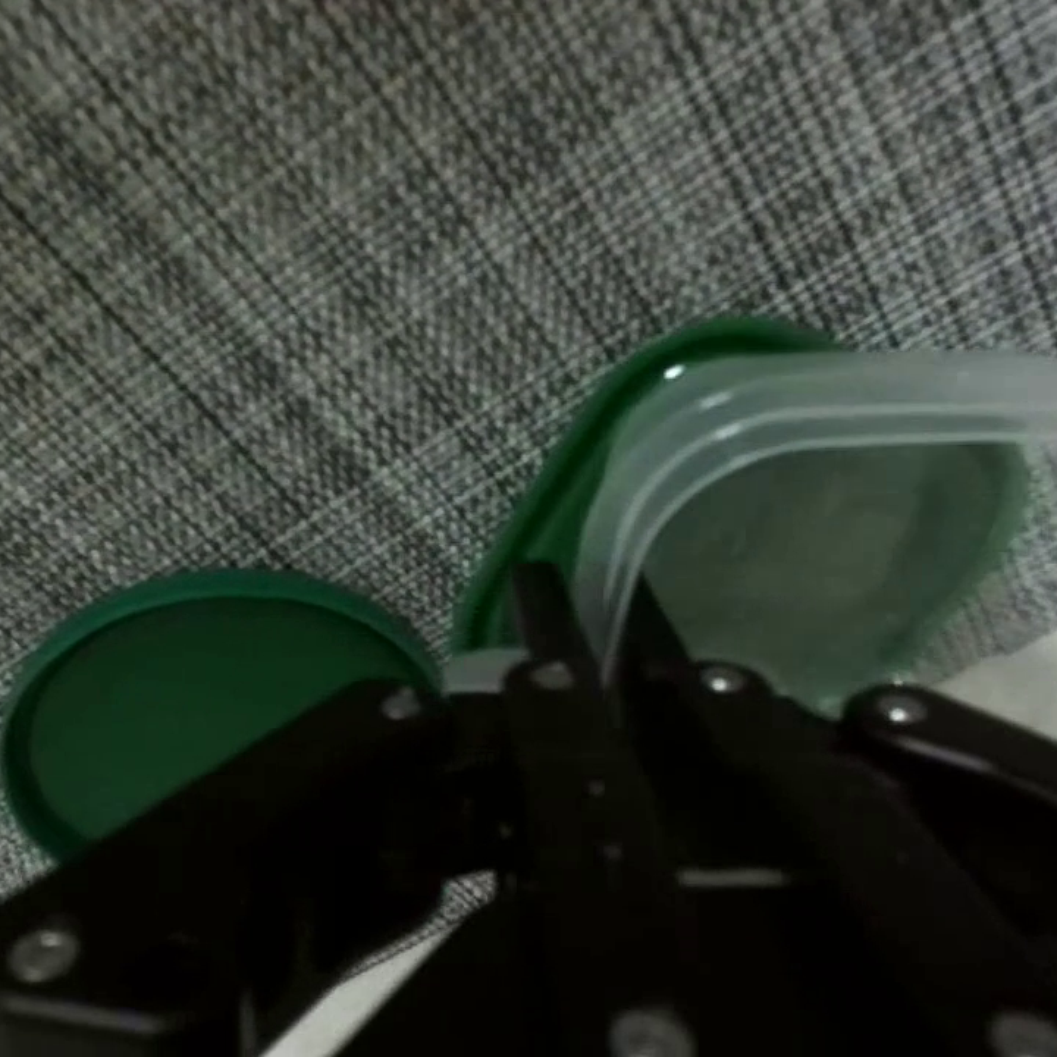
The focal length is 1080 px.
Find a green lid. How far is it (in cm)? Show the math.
Pixel: (203, 655)
Edges: (0, 768), (359, 597)
Size in the image = √((359 − 0)² + (768 − 597)²) = 398 px
Real size ≈ 7.5 cm
Distance = focal length × real size ÷ size in the image = 1080 × 7.5 ÷ 398 = 20.4 cm
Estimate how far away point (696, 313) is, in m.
0.172
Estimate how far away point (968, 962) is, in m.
0.075
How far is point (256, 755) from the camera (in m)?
0.113
